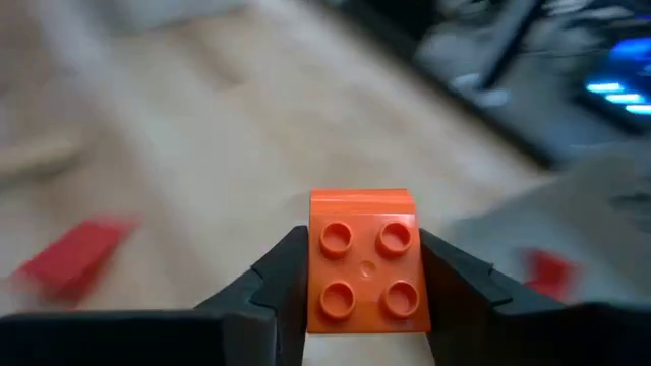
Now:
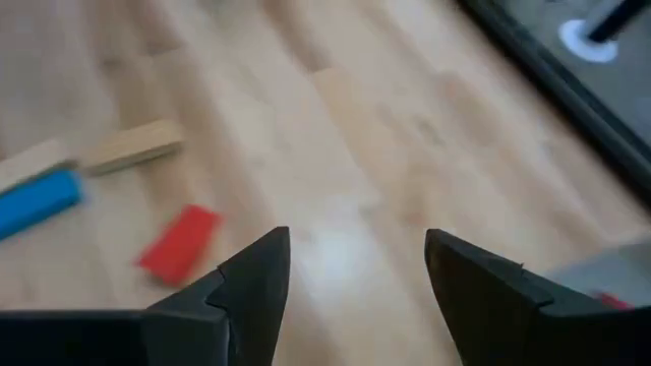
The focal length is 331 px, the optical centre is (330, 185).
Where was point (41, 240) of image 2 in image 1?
out of view
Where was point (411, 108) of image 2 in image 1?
[329, 111]
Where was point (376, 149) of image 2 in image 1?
[299, 147]
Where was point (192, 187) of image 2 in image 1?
[96, 197]
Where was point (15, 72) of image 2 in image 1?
out of view
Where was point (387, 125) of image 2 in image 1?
[307, 126]
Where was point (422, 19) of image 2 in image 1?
[330, 44]
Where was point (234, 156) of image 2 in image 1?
[146, 163]
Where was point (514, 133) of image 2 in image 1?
[425, 126]
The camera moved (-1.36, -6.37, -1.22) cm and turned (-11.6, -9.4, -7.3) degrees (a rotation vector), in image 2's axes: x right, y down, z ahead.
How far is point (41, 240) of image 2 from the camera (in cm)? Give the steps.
In image 1: out of view, so can't triangulate
Estimated depth ≈ 24.2 cm
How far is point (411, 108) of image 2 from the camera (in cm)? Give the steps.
In image 1: (329, 111)
Lens distortion: small
Corrected for the turn = (329, 111) rotated by (11.6, 9.4, 7.3) degrees = (401, 39)
Parallax in y = 39 − 108 = -69 px
Pixels from centre = 39 − 185 = -146 px
Depth = (focal length × move down − pixels from centre × move ahead) / parallax = (331 × (-6.37) − (-146) × (-1.22)) / (-69) = (-2108.47 − 178.12) / (-69) = -2286.59 / (-69) = 33.1 cm
